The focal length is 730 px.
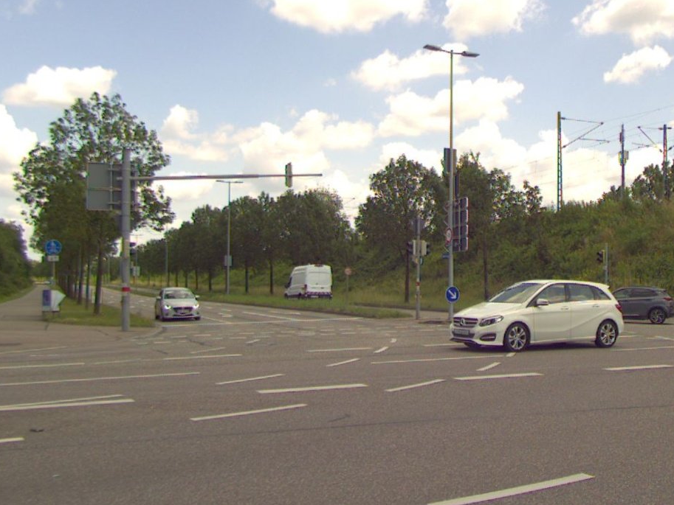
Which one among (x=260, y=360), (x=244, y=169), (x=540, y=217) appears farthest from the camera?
(x=540, y=217)

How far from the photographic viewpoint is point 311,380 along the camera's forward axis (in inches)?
399

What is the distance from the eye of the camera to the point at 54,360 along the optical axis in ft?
45.7

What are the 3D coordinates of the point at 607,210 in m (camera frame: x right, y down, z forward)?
(19.14, -2.86, 49.73)

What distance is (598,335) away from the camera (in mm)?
16480

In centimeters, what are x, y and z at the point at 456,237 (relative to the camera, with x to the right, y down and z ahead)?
(465, -58, 2777)

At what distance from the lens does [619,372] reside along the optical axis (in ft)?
35.1

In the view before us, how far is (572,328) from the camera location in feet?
53.2

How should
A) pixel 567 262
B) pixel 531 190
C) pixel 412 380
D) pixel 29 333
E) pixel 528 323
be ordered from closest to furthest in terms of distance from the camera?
1. pixel 412 380
2. pixel 528 323
3. pixel 29 333
4. pixel 567 262
5. pixel 531 190

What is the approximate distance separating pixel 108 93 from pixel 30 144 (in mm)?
4105

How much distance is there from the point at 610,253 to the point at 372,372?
1446 inches

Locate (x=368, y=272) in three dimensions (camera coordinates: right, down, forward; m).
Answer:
(3.57, 2.11, 78.82)

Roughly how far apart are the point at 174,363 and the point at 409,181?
39118 millimetres

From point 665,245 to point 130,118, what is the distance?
3010cm

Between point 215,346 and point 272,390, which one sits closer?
point 272,390

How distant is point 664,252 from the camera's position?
132 ft

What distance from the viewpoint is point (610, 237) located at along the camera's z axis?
46.0 m

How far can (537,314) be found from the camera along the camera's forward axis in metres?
15.8

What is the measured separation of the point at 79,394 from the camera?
9.07 metres

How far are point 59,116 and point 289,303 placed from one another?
1619 centimetres

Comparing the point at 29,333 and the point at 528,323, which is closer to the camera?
the point at 528,323

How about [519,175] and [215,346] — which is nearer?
[215,346]

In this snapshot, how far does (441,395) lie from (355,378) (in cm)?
180
